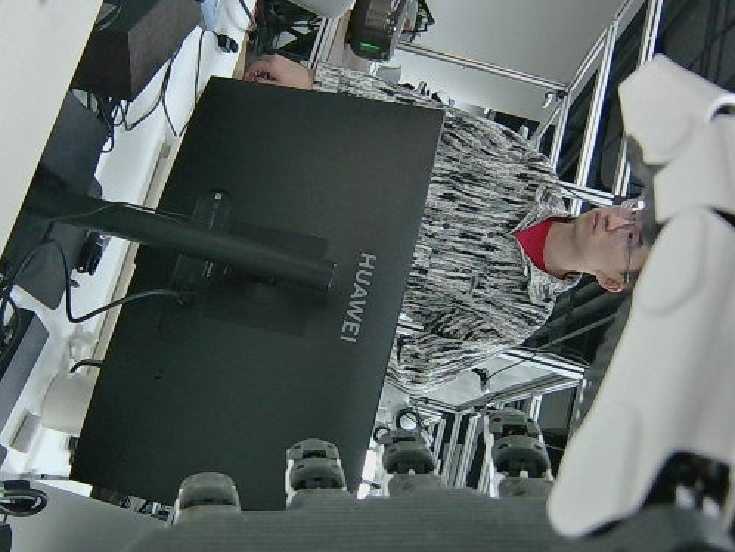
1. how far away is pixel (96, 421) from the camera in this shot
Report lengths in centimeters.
74.1 cm
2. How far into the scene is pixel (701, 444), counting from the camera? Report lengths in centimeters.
9.4 cm
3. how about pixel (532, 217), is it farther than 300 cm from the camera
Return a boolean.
false
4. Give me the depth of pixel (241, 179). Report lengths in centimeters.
82.7 cm
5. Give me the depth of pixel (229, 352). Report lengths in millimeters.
750 mm
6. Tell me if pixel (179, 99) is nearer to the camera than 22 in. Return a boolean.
false
